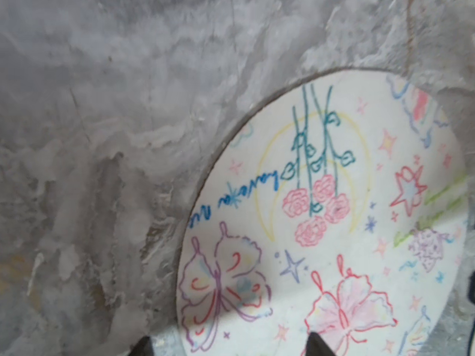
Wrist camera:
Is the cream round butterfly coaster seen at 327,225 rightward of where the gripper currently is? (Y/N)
Y.
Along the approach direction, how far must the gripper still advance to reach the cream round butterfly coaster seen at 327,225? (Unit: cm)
3.7 cm from the fingertips.
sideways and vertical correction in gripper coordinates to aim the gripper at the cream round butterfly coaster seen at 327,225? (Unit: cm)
Go 4.5 cm right and 2.5 cm up.
